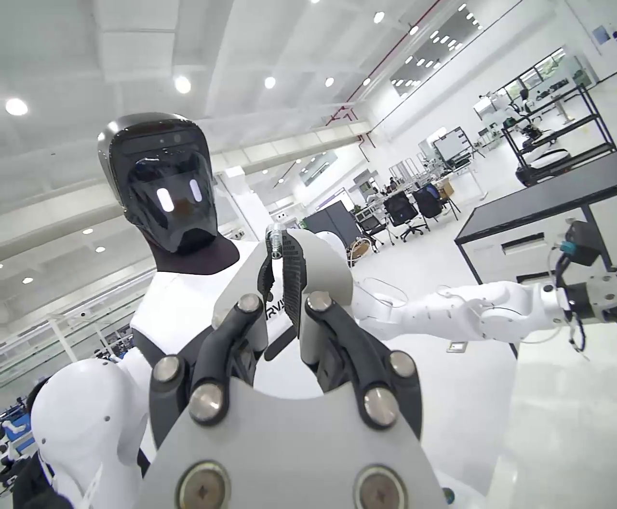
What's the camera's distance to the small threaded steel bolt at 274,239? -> Approximately 0.4 feet.
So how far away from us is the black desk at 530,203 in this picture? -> Approximately 2.2 feet.
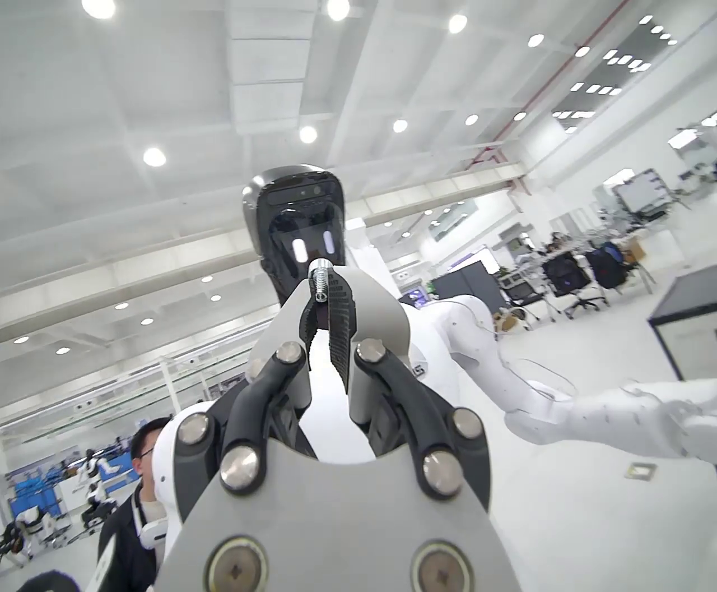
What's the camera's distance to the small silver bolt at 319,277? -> Approximately 0.4 feet.
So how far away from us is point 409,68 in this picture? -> Approximately 12.9 feet.
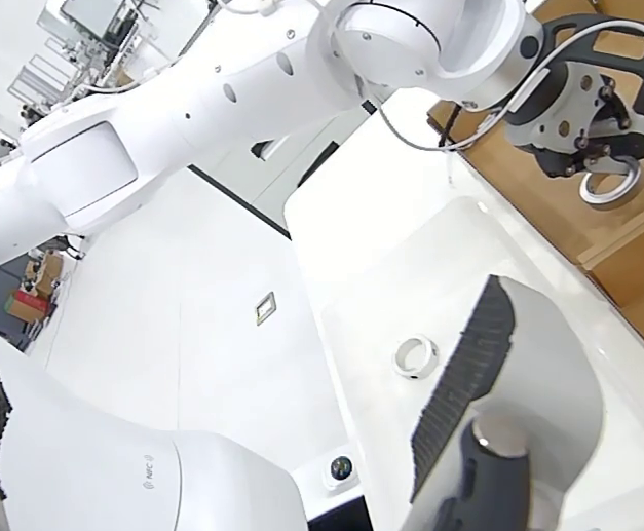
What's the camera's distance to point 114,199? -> Approximately 1.4 feet.
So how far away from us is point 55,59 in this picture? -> Approximately 15.6 feet.
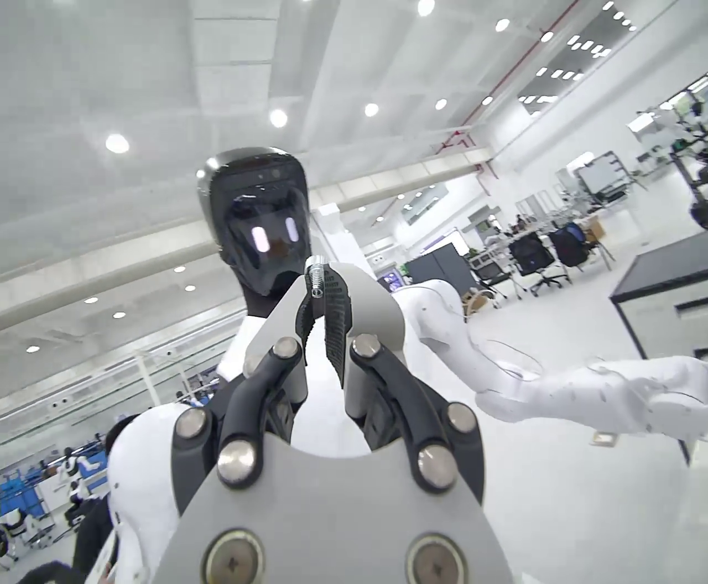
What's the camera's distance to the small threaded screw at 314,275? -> Approximately 0.4 feet.
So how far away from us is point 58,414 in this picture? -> Approximately 17.3 feet.
